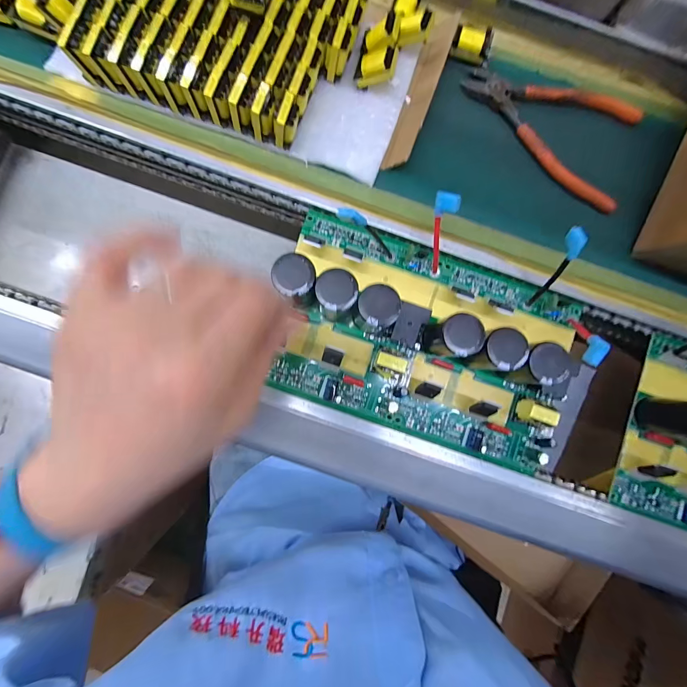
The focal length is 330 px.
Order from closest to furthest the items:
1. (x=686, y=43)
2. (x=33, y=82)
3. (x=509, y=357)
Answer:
(x=509, y=357), (x=33, y=82), (x=686, y=43)

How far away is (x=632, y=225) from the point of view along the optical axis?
0.27 meters

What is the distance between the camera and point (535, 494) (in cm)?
25.6

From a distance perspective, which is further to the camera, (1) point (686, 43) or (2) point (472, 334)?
(1) point (686, 43)

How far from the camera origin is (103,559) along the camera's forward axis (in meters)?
0.50

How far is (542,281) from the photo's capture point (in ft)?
0.85

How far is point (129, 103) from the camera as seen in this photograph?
0.26 m

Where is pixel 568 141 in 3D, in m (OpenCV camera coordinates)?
(0.202, -0.181, 0.297)

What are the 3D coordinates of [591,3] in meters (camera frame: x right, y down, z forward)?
(0.252, -0.346, 0.336)

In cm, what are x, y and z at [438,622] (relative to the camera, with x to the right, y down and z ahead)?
(6.0, 17.6, 20.8)

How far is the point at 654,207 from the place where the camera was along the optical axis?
26.0 centimetres

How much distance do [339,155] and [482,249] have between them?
0.14 m

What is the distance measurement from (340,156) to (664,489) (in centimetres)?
37.7

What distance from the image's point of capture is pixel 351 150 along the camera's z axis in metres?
0.26

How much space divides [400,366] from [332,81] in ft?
0.75

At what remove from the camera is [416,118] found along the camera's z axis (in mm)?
259

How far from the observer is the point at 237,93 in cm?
22.4

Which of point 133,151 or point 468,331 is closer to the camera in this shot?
point 468,331

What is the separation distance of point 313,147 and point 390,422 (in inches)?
8.86

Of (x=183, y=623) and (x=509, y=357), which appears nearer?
(x=183, y=623)

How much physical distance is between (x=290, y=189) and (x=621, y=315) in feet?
0.97

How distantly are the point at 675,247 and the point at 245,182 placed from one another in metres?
0.33

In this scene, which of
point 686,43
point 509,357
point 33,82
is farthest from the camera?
point 686,43
